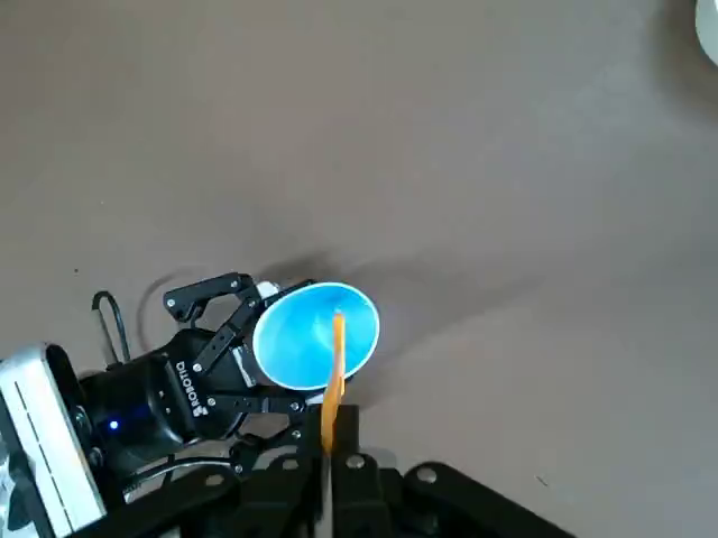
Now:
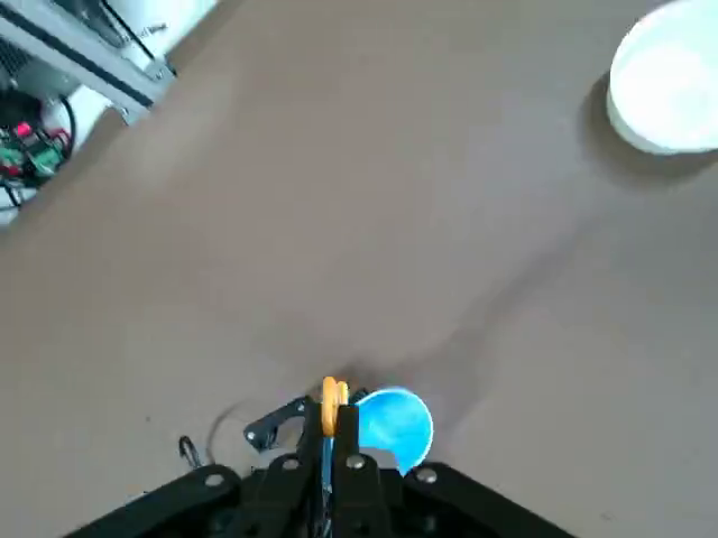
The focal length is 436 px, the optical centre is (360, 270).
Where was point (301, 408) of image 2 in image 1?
[234, 285]
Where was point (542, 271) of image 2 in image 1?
[554, 202]
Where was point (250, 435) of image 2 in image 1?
[170, 302]
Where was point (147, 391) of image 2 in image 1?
[80, 237]
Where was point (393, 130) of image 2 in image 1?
out of view
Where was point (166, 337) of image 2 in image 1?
[111, 182]
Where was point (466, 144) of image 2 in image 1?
[509, 25]
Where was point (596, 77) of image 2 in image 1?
out of view
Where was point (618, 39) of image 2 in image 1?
out of view
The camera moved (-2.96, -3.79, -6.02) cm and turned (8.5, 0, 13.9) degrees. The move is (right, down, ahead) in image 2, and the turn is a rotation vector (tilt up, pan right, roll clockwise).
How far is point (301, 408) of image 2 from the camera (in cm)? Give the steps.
Match in image 1: (234, 285)
Lens distortion: small
Without the rotation = (234, 285) rotated by (-8.5, 0, -13.9) degrees = (247, 381)
Disparity in x = 247 - 301 = -54 px
Pixels from centre = 247 - 360 = -113 px
Depth = (focal length * move right - pixels from centre * move ahead) / disparity = (436 * (-2.96) - (-113) * (-6.02)) / (-54) = (-1290.56 - 680.26) / (-54) = -1970.82 / (-54) = 36.5 cm
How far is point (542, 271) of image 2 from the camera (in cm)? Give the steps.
Match in image 1: (554, 202)
Lens distortion: small
Without the rotation = (554, 202) rotated by (-8.5, 0, -13.9) degrees = (536, 223)
Disparity in y = 223 - 271 = -48 px
Pixels from centre = 223 - 270 = -47 px
Depth = (focal length * move down - pixels from centre * move ahead) / disparity = (436 * (-3.79) - (-47) * (-6.02)) / (-48) = (-1652.44 - 282.94) / (-48) = -1935.38 / (-48) = 40.3 cm
